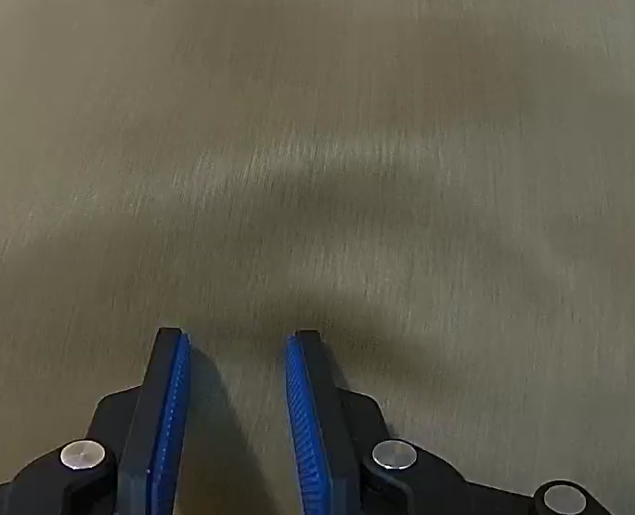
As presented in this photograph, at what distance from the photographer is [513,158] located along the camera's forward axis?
16.6 cm

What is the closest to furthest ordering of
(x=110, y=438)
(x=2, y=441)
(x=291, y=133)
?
(x=110, y=438), (x=2, y=441), (x=291, y=133)

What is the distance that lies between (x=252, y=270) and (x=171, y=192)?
32mm

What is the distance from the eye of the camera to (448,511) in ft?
0.246

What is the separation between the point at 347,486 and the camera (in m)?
0.083

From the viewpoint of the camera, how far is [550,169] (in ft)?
0.541

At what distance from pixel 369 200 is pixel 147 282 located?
6.3 cm

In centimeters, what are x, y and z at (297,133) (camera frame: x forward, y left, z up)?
(16.6, 0.5, 3.6)

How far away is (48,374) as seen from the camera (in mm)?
140

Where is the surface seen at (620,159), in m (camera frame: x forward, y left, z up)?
(0.167, -0.097, 0.029)

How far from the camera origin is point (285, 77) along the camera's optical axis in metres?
0.177

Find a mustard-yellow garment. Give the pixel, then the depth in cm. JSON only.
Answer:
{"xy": [291, 133], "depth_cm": 16.6}

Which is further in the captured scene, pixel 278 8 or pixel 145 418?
pixel 278 8

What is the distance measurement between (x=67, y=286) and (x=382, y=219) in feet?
0.284

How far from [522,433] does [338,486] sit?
0.071m

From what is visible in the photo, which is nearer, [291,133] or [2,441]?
[2,441]

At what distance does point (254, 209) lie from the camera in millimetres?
155

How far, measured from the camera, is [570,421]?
5.35 inches
